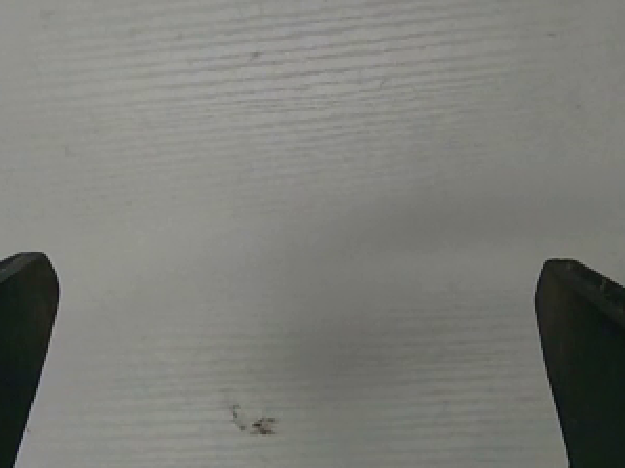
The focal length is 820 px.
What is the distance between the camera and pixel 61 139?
287 millimetres

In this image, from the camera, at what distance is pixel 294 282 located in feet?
0.942

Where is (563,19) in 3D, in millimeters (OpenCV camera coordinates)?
(86, -73, 274)

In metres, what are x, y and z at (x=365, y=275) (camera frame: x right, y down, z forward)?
(0.019, 0.014, 0.286)

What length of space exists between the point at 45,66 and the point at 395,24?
0.123 meters

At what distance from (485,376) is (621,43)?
0.124 metres

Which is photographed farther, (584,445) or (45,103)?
(45,103)

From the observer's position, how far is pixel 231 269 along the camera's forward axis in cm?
28.8

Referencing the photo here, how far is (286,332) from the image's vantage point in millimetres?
289

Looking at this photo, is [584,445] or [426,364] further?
[426,364]

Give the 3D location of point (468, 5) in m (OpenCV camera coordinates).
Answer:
(0.054, -0.078, 0.275)

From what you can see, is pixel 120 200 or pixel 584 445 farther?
pixel 120 200

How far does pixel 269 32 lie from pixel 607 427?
19.8 cm

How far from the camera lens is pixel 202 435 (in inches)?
11.58

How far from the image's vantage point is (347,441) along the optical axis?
0.292 meters

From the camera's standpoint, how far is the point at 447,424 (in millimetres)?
289

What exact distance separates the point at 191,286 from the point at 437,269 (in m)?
0.085

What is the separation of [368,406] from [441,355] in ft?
0.102

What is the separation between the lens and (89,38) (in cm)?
28.3

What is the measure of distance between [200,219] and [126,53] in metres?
0.063

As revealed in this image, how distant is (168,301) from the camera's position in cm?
29.0
